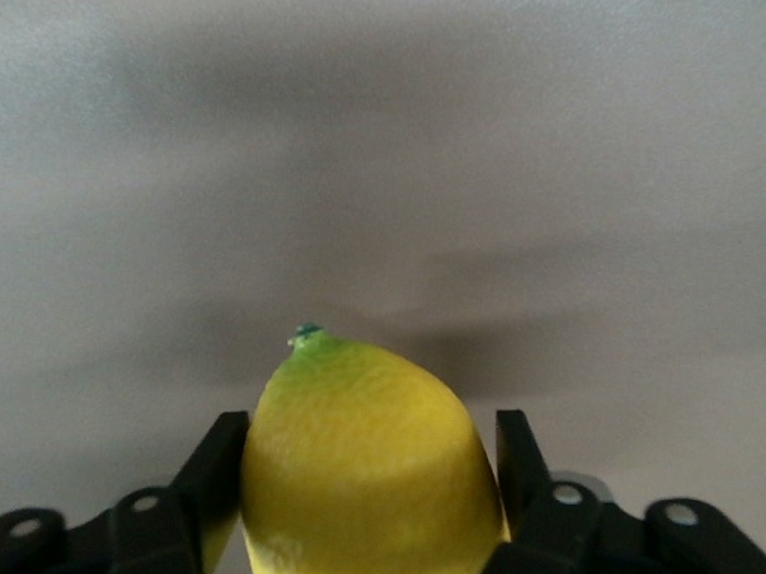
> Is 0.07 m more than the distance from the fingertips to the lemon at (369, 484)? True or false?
true
